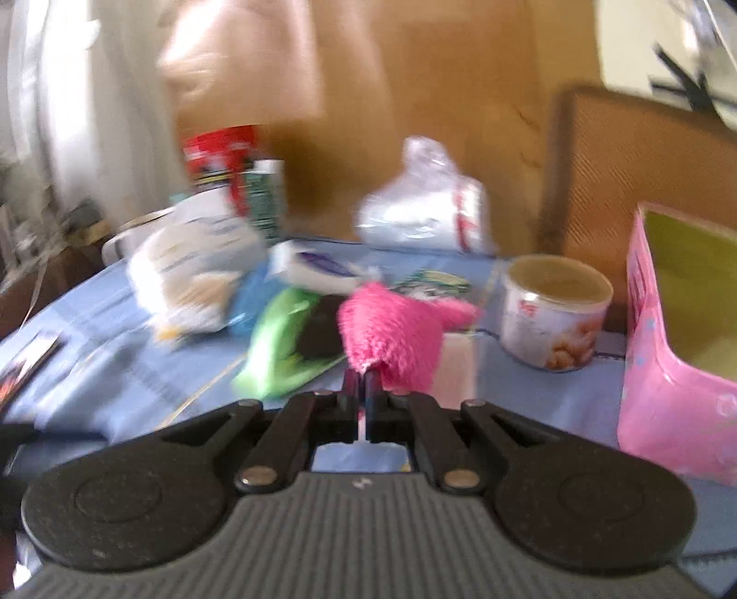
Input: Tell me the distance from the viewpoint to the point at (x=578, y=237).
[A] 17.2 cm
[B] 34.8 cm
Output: B
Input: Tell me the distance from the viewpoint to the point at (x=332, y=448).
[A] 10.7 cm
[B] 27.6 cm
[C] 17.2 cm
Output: C
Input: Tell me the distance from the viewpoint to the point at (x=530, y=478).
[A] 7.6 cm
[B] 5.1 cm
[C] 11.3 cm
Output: B
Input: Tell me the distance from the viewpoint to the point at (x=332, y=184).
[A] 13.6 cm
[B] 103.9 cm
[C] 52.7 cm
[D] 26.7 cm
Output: C
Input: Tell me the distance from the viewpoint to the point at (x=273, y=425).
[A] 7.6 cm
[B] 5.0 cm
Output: A
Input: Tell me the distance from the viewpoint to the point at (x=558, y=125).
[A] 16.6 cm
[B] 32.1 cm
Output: B
